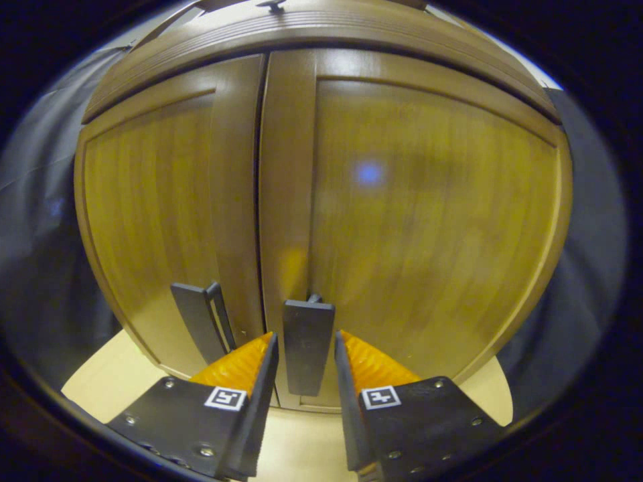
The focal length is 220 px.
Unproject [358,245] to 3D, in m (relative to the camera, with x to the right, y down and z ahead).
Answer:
(0.021, 0.003, 0.121)

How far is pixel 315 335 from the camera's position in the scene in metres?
0.114

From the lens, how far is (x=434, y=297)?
0.442 ft

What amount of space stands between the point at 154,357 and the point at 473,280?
1.455 ft

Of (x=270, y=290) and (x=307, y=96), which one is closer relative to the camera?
(x=307, y=96)

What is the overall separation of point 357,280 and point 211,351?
123 millimetres

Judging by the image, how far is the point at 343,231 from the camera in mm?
118

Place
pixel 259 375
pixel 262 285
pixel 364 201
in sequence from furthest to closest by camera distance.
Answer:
pixel 262 285
pixel 364 201
pixel 259 375

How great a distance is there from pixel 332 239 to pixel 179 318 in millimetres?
178

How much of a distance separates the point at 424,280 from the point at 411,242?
3.5cm

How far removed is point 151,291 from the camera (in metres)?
0.155

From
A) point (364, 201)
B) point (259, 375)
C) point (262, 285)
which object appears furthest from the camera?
point (262, 285)

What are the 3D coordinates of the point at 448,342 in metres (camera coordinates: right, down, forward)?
(0.122, 0.106, 0.155)

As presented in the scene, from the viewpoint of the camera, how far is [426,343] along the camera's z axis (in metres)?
0.155

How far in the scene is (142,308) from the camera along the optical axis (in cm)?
17.0

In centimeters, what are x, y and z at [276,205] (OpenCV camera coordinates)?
(-2.3, -2.2, 11.0)

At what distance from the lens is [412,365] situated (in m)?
0.169

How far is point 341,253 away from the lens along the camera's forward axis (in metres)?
0.124

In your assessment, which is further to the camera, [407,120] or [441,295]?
[441,295]

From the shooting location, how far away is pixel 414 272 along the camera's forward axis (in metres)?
0.127

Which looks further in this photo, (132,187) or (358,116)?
(132,187)

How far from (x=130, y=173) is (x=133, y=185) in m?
0.011

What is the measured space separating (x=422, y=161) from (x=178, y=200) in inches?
6.03
